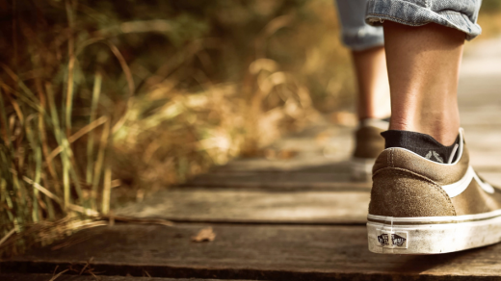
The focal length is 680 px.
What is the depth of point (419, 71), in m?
0.69
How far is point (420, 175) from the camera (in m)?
0.67
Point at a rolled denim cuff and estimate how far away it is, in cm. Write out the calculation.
Pixel: (417, 15)
Endpoints: (367, 7), (481, 28)
Span in the image = sqrt((481 - 367)^2 + (28 - 7)^2) = 116 px
True span ≈ 11.6 cm
Depth = focal length * true span / span in the image = 680 * 11.6 / 116 = 68.0 cm
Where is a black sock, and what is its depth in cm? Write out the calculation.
Pixel: (420, 144)
Endpoints: (381, 134), (456, 152)
Span in the image = sqrt((456 - 381)^2 + (152 - 134)^2) = 77 px
True span ≈ 7.9 cm
Depth = focal length * true span / span in the image = 680 * 7.9 / 77 = 69.8 cm
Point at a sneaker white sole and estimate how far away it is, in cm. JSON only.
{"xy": [440, 231], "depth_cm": 66.3}
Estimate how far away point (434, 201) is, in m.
0.67
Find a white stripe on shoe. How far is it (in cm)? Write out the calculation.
Pixel: (465, 184)
Endpoints: (441, 188), (492, 187)
Span in the image = sqrt((492 - 441)^2 + (188 - 187)^2) = 51 px
True span ≈ 5.3 cm
Depth = focal length * true span / span in the image = 680 * 5.3 / 51 = 70.7 cm
